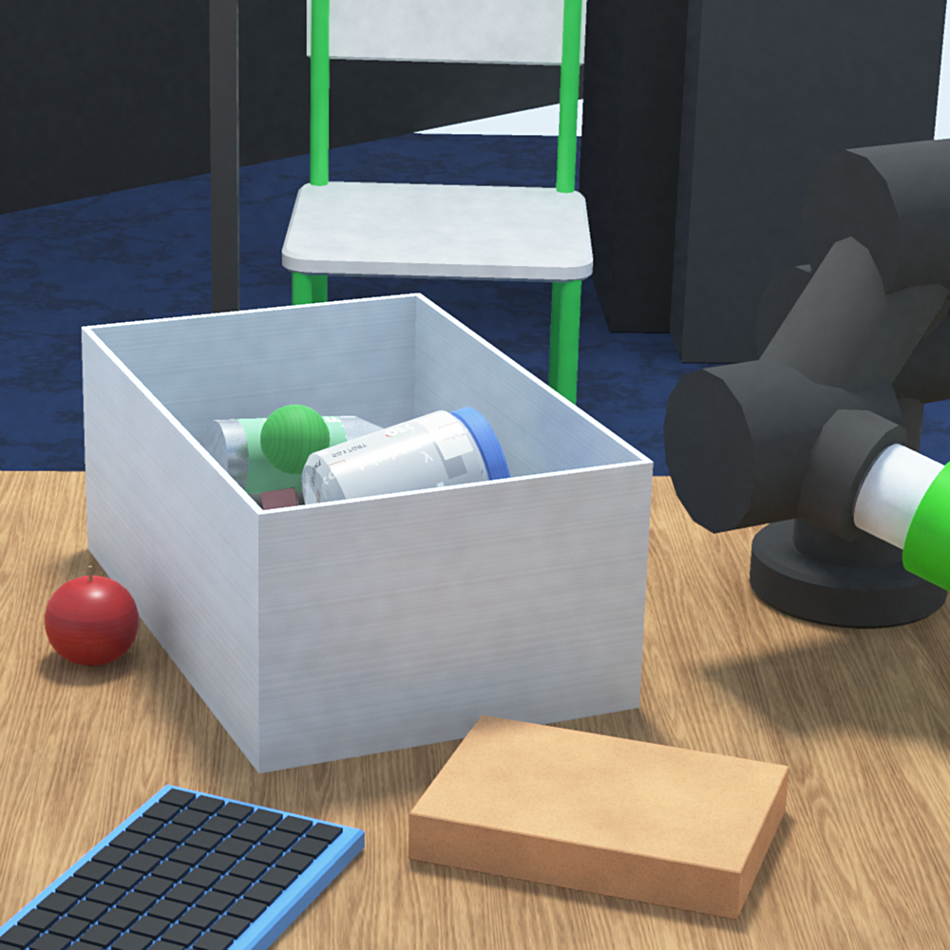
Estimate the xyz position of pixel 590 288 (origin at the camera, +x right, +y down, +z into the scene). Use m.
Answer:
(0.228, -0.369, 5.109)

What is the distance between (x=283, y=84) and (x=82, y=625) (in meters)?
4.395

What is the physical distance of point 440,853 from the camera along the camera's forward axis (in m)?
1.474

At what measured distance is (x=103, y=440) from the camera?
71.69 inches

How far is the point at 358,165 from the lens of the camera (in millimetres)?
5975

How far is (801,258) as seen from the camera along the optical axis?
15.159 ft

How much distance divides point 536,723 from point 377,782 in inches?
5.04

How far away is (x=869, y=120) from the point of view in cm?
453.6

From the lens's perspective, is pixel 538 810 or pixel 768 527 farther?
pixel 768 527

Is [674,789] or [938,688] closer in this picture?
[674,789]

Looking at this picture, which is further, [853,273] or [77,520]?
[77,520]

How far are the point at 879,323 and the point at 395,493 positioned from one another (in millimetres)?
350

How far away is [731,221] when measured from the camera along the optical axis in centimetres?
458.9

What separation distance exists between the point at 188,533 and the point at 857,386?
44.1 centimetres

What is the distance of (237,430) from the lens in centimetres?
173.0

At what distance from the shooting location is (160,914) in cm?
138.5

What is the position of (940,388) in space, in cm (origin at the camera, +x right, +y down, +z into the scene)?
(32.1, -6.0, 178.4)
